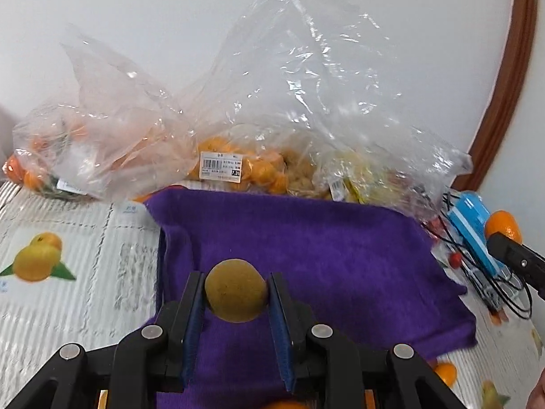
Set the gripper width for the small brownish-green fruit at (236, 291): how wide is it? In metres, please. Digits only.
0.025
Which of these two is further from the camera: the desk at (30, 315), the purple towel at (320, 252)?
purple towel
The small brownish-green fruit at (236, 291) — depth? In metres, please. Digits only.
0.103
